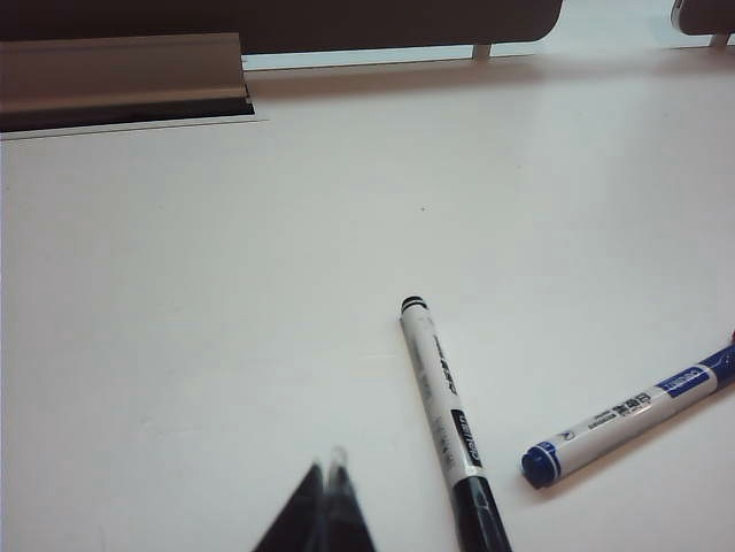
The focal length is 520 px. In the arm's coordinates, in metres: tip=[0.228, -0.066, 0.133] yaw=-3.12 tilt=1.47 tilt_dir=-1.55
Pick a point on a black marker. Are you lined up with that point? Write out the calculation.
Black marker: pixel (480, 529)
Where the gripper would land if it went straight down: below the picture
Gap right in the picture ~ 0.045 m
Gap up in the picture ~ 0.048 m
Picture right, in the arm's axes = (cos(yaw), sin(yaw)) = (cos(-3.12), sin(-3.12)) = (-1.000, -0.022)
Picture up, in the arm's axes = (-sin(yaw), cos(yaw)) = (0.022, -1.000)
Move = gap right * picture right + gap up * picture up = 0.045 * (-1.000, -0.022) + 0.048 * (0.022, -1.000) = (-0.044, -0.049) m
New position = tip + move = (0.228, -0.066) + (-0.044, -0.049) = (0.184, -0.115) m
Distance to move = sqrt((-0.044)**2 + (-0.049)**2) = 0.066 m
Lined up (within 0.02 m)? 0.066 >= 0.02, so no
